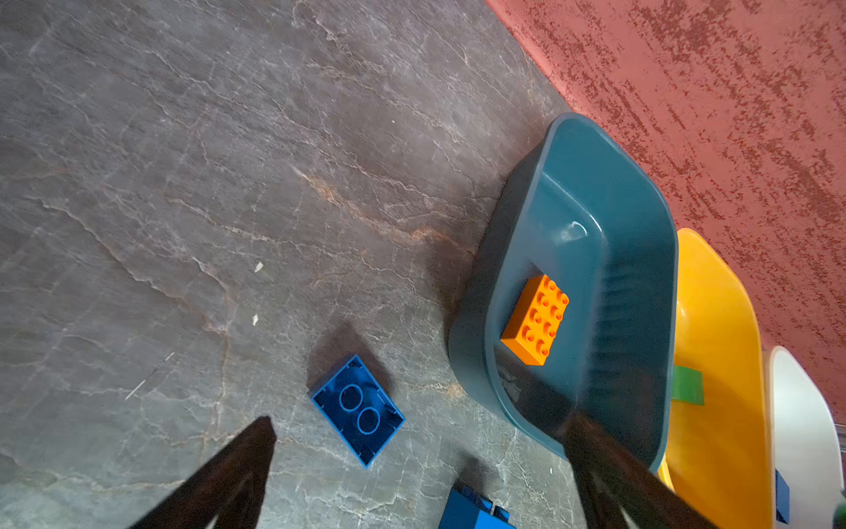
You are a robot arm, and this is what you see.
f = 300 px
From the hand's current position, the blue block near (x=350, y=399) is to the left.
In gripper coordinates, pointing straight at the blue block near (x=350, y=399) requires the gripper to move down.
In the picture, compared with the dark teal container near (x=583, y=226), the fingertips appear lower.
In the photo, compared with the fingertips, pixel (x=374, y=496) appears lower.
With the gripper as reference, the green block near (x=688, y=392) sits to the right.
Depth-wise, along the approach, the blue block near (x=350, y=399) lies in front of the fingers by 58 mm.
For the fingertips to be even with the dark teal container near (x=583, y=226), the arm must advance 236 mm.
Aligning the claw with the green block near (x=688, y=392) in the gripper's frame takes 274 mm right and 156 mm down.
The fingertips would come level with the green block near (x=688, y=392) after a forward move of 148 mm.
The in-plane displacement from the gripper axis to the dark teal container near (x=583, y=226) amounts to 178 mm right and 23 mm down.
